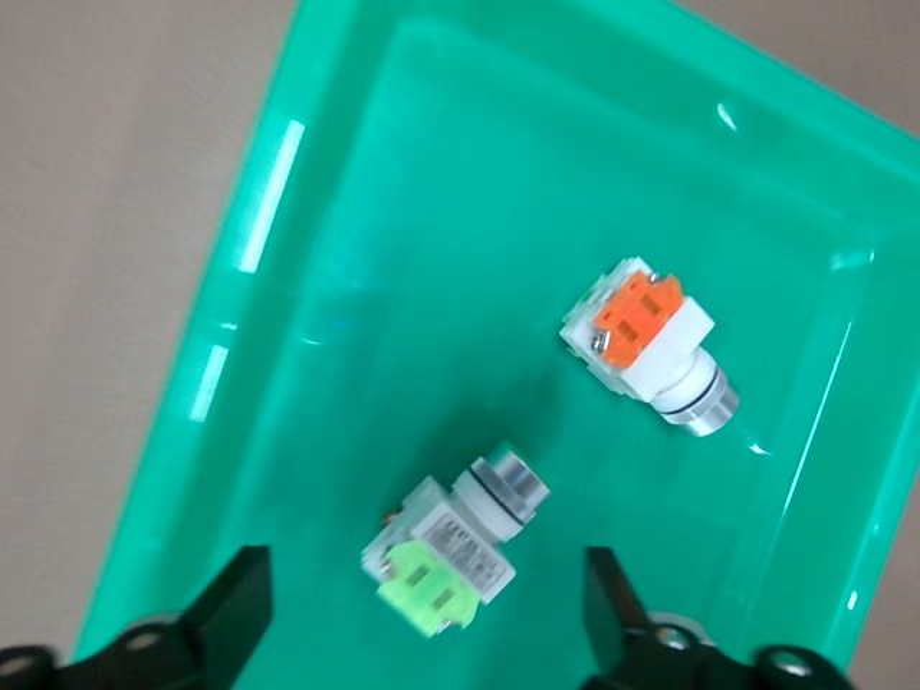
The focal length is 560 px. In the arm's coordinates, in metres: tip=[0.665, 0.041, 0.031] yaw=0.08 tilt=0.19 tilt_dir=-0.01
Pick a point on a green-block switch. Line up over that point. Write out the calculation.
Green-block switch: pixel (447, 552)
Spot straight below the gripper: (421, 531)
Error right in the picture ≈ 0.008 m
Error up in the picture ≈ -0.008 m
Picture right, in the arm's axes = (cos(yaw), sin(yaw)) = (cos(0.08), sin(0.08)) = (0.997, 0.080)
Picture up, in the arm's axes = (-sin(yaw), cos(yaw)) = (-0.080, 0.997)
Move = error right · picture right + error up · picture up = 0.008 · (0.997, 0.080) + (-0.008) · (-0.080, 0.997) = (0.009, -0.007) m
Goal = tip + move = (0.665, 0.041) + (0.009, -0.007) = (0.674, 0.034) m
Length of the move = √(0.009² + (-0.007)²) = 0.011 m
Lined up before moving (within 0.02 m)? 0.011 < 0.02, so yes
